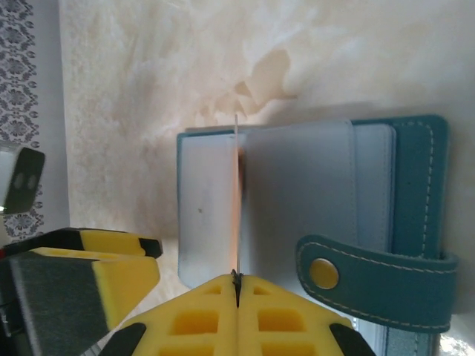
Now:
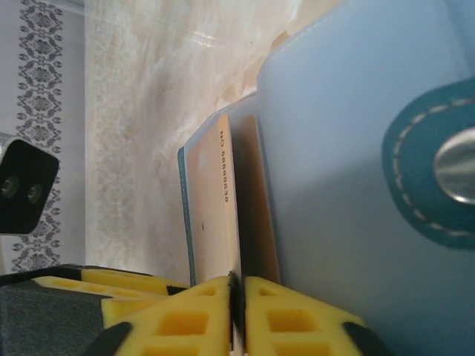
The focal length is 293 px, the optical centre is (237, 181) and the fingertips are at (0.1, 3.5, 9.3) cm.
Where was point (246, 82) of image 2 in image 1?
[217, 107]
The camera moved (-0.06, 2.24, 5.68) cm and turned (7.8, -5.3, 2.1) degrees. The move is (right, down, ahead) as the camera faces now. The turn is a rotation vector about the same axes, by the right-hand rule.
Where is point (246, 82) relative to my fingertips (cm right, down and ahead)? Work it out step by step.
Match in image 1: (217, 107)
Lens distortion: small
Corrected for the turn = (217, 107) rotated by (-7.8, 5.3, -2.1) degrees = (242, 149)
Parallax in y = 149 - 82 = 67 px
Pixels from centre = 149 - 181 = -32 px
Depth = (focal length · move down - pixels from centre · move ahead) / parallax = (293 · 2.24 - (-32) · 5.68) / 67 = (656.32 - (-181.76)) / 67 = 838.08 / 67 = 12.5 cm
Right of the camera = (x - centre x) · depth / focal length = (246 - 237) · 12.5 / 293 = 0.4 cm
Down from the camera = (y - centre y) · depth / focal length = (82 - 181) · 12.5 / 293 = -4.2 cm
Offset = (right, down, depth) - fingertips = (0.4, -4.2, 12.5) - (0.1, 3.5, 9.3) = (0.3, -7.7, 3.2) cm
Between the fingers? no
